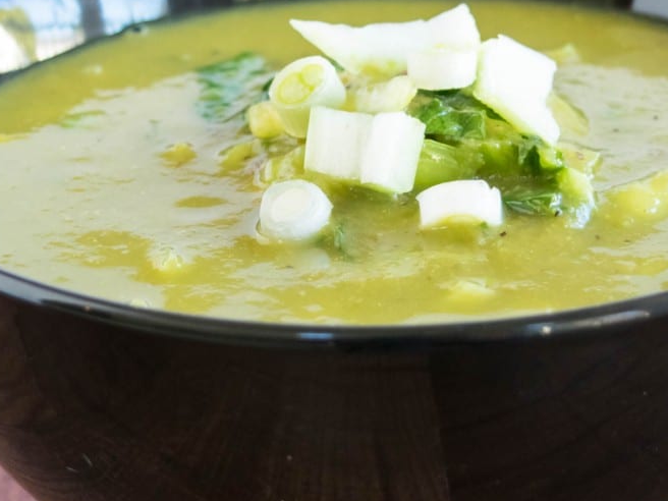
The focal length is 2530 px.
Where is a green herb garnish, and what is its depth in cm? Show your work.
Location: (232, 86)
Opposite edges: (199, 109), (267, 62)
Size in pixels = √((267 − 199)² + (109 − 62)²) = 83 px
Actual size ≈ 1.3 cm
Distance = focal length × actual size / size in pixels = 2530 × 1.3 / 83 = 39.6 cm
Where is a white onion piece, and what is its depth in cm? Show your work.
Location: (389, 40)
Opposite edges: (315, 46), (479, 34)
Size in pixels = √((479 − 315)² + (46 − 34)²) = 164 px
Actual size ≈ 2.4 cm
Distance = focal length × actual size / size in pixels = 2530 × 2.4 / 164 = 37.0 cm
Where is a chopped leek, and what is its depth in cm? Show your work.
Location: (304, 91)
Opposite edges: (280, 116), (331, 64)
Size in pixels = √((331 − 280)² + (116 − 64)²) = 73 px
Actual size ≈ 1.0 cm
Distance = focal length × actual size / size in pixels = 2530 × 1.0 / 73 = 34.7 cm
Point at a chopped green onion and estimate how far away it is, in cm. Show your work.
Location: (460, 205)
Opposite edges: (419, 206), (501, 203)
Size in pixels = √((501 − 419)² + (206 − 203)²) = 82 px
Actual size ≈ 1.1 cm
Distance = focal length × actual size / size in pixels = 2530 × 1.1 / 82 = 33.9 cm
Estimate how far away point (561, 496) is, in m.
0.301
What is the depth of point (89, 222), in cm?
34.4
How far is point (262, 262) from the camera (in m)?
0.332
